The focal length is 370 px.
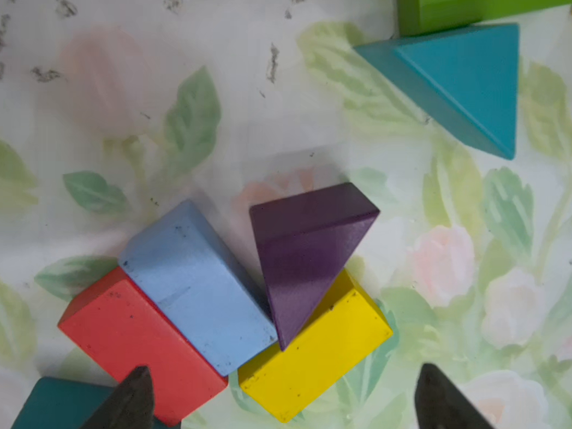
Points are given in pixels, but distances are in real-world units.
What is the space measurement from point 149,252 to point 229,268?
0.027 m

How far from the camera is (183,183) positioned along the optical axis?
13.3cm

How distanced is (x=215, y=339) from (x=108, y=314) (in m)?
0.038

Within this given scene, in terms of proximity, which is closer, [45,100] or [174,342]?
[45,100]

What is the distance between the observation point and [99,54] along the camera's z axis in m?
0.113

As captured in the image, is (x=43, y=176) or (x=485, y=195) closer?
(x=43, y=176)

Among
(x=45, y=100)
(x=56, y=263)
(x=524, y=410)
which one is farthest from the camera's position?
(x=524, y=410)

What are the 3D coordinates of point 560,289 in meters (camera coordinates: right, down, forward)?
(0.135, 0.033, 0.183)

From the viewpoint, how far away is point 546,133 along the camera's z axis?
0.150 metres

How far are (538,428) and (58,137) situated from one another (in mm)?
277

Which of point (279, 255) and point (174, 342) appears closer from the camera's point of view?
point (279, 255)

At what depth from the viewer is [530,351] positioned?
0.640 ft

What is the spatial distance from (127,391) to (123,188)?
6.7 cm

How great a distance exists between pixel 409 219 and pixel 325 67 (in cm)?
6.9

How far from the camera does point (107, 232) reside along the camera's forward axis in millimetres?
135

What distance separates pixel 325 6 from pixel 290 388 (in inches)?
5.41

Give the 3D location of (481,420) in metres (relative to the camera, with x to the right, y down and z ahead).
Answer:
(0.039, 0.038, 0.077)

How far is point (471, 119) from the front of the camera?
111mm

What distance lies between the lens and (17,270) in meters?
0.134

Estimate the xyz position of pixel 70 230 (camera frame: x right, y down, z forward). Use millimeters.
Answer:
(-77, 5, 132)

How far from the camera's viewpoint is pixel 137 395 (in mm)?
89

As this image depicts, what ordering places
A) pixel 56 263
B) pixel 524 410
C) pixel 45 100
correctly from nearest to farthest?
1. pixel 45 100
2. pixel 56 263
3. pixel 524 410

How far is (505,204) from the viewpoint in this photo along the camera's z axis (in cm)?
15.9
